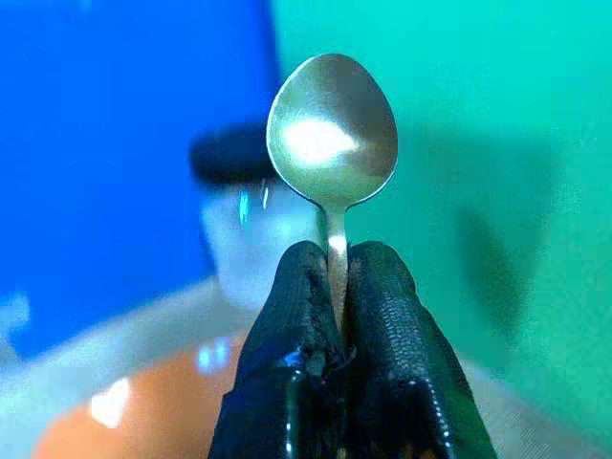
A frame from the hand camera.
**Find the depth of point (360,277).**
8.0 cm

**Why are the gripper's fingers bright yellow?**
The gripper's fingers are not bright yellow; they are black.

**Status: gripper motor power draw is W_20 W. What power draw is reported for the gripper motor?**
W_20 W

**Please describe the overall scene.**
A pair of black gripper fingers holds a shiny metal spoon upright in the centre of the view. Behind it, out of focus, are a blue area on the left, a green surface on the right, and a pale item with a dark top. A blurred rounded shape with a pale rim and an orange interior lies along the bottom.

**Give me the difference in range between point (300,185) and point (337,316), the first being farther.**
4.1 cm

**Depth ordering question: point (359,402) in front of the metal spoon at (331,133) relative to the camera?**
Yes

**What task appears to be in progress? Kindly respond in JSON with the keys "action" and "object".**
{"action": "holding", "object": "spoon"}

